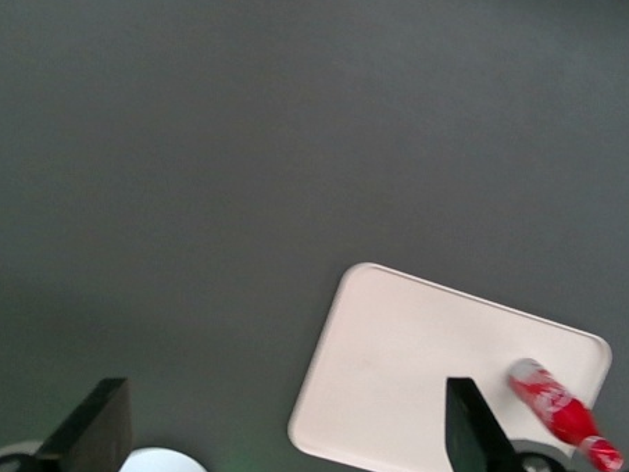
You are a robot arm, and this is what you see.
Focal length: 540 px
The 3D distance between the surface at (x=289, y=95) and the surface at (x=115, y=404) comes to 53.1 cm.
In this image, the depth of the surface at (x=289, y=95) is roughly 62.4 cm.
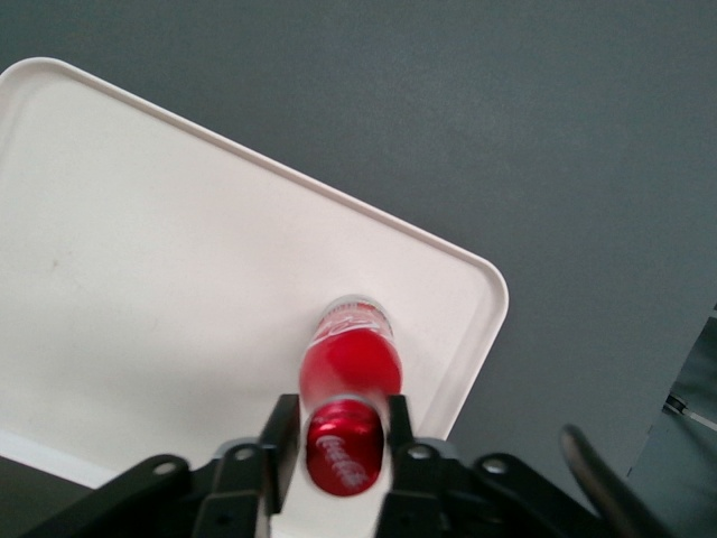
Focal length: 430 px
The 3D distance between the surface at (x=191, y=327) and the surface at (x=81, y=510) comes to 22.2 cm.
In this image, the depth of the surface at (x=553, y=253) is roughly 32.4 cm.
